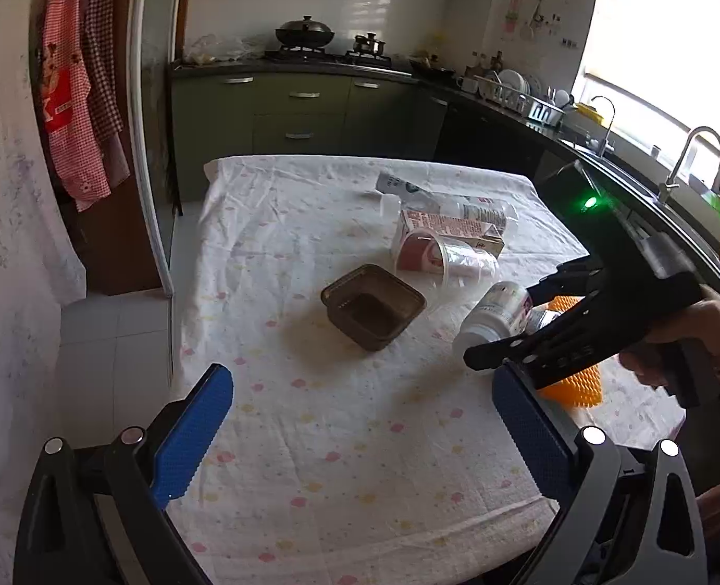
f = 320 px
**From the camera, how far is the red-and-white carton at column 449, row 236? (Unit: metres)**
It's roughly 0.307 metres from the lens.

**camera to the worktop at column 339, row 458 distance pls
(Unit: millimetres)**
It's 188 millimetres away.

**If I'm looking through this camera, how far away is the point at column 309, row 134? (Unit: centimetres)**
Around 144.6 centimetres.

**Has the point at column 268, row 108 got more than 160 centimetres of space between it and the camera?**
no

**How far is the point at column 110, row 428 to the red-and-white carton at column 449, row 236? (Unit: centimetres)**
approx 102.0 centimetres

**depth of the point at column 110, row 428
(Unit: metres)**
Its depth is about 0.673 metres.

